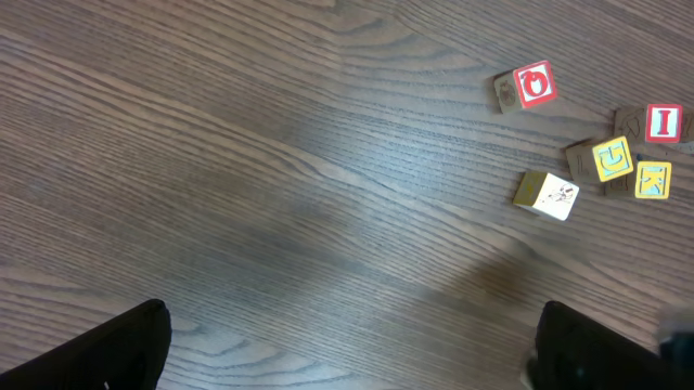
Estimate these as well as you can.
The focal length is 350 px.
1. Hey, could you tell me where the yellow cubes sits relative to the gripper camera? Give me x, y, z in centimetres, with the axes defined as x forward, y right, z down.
(27.6, 21.0, -2.9)
